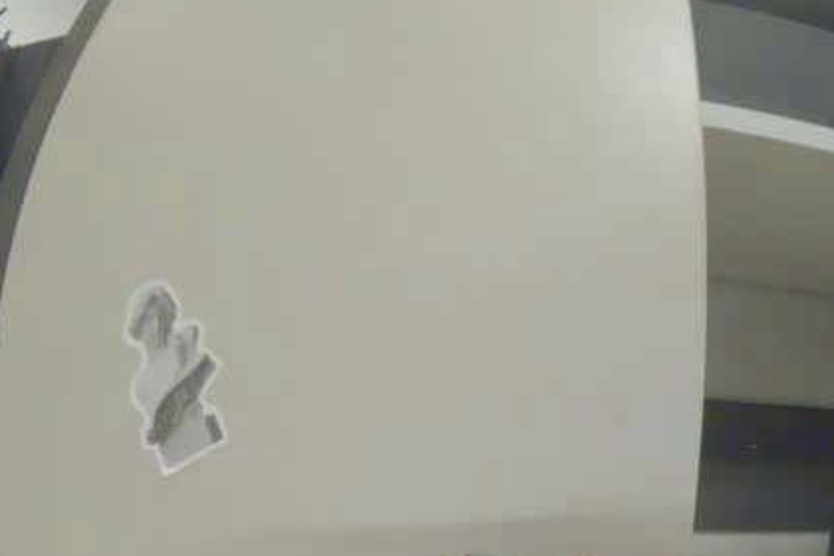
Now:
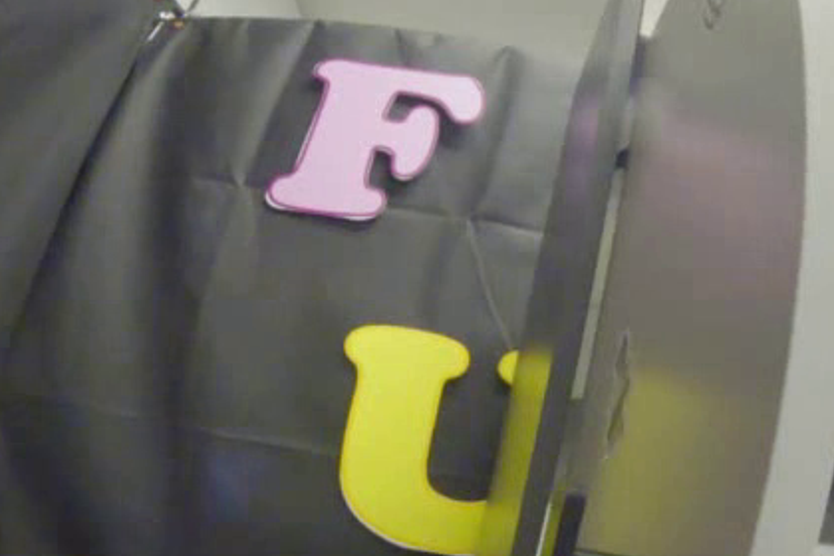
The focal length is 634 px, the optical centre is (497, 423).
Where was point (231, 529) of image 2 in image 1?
hidden
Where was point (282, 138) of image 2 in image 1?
hidden
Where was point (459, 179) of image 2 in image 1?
hidden
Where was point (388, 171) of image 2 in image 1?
hidden
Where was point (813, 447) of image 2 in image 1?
moved
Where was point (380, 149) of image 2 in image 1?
hidden
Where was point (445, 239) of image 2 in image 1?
hidden
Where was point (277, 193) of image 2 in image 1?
hidden
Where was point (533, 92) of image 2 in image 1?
hidden
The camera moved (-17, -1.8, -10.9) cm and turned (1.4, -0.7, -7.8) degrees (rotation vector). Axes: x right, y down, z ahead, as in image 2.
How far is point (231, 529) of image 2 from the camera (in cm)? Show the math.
In image 1: hidden, so can't triangulate
Depth ≈ 61.8 cm
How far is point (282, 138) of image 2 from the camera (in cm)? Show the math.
In image 1: hidden, so can't triangulate
Depth ≈ 64.0 cm
